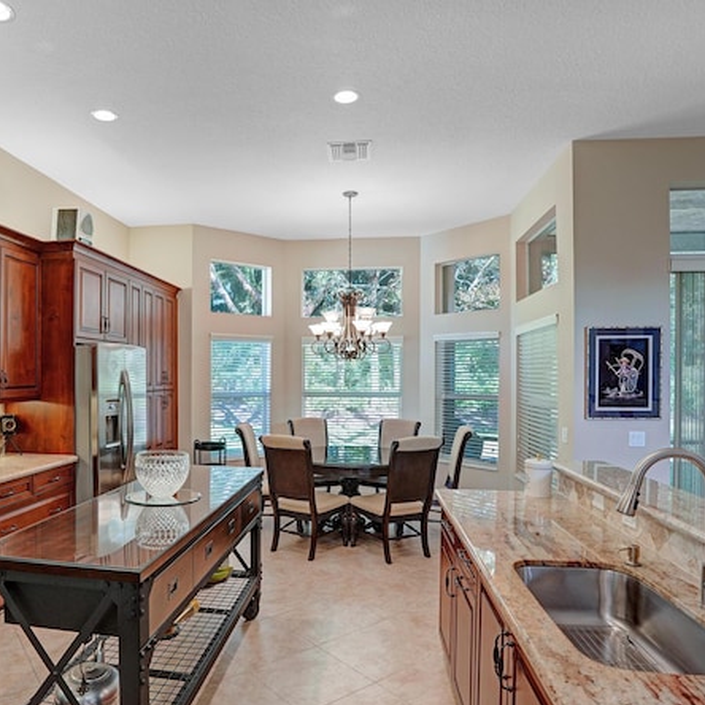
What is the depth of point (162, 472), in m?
2.564
